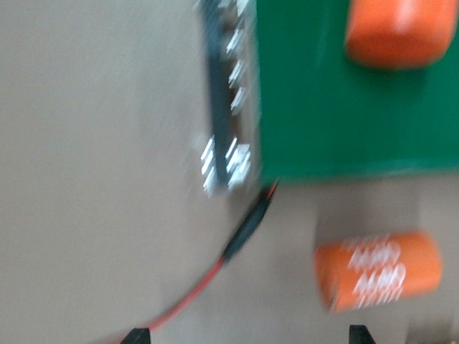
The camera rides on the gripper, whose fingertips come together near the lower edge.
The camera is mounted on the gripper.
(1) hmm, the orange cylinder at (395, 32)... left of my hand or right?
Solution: right
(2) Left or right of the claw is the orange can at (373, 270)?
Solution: right
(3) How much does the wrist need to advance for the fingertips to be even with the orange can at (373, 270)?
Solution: approx. 6.4 centimeters
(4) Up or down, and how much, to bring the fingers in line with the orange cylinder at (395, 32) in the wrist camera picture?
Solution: 14.3 centimeters up
